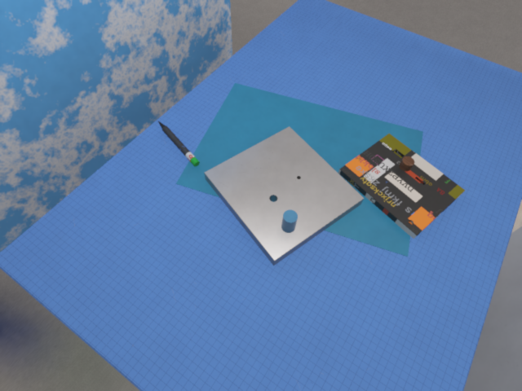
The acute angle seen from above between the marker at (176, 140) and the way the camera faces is 42 deg.
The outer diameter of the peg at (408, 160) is 1.9 cm.
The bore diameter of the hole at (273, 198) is 1.2 cm.
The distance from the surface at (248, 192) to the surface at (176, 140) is 16.0 cm.
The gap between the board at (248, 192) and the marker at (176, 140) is 2.9 cm.
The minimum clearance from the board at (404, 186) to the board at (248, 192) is 1.2 cm.
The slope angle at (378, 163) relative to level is 0 deg.
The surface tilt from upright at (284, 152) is 90 deg.
